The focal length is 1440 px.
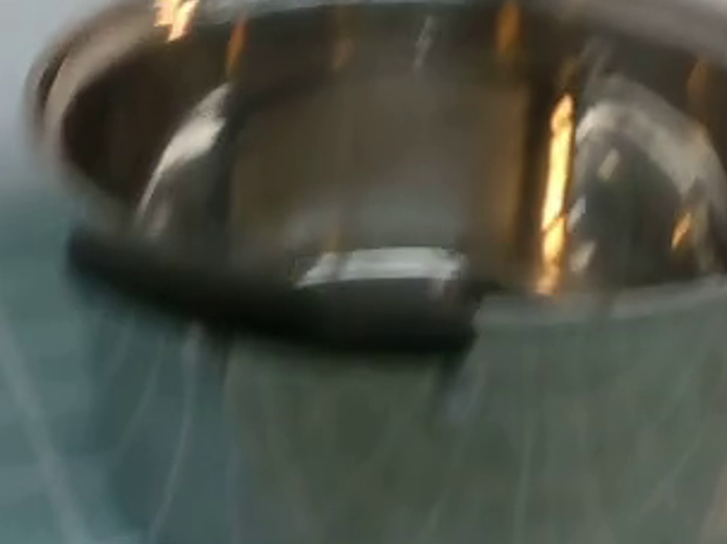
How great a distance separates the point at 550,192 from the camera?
0.540 meters

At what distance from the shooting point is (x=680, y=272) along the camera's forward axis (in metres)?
0.508

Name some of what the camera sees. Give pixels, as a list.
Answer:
- steel pot (457, 295)

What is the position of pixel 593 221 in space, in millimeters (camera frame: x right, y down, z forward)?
(84, -18, 533)

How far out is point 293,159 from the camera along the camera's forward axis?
541mm

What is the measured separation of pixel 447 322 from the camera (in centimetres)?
28.0

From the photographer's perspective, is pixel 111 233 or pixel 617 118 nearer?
pixel 111 233

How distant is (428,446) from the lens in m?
0.353

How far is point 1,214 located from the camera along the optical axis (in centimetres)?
61.2

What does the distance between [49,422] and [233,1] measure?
0.158 metres

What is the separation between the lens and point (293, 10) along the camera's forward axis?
0.511m

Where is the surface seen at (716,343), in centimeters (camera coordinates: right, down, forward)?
(8.5, 1.8, 35.4)

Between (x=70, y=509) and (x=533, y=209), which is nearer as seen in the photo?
(x=70, y=509)

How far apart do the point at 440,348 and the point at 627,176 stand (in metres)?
0.256

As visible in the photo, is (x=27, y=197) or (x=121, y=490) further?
(x=27, y=197)

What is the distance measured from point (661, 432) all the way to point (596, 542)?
39mm

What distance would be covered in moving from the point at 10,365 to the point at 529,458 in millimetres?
235

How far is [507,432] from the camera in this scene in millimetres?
350
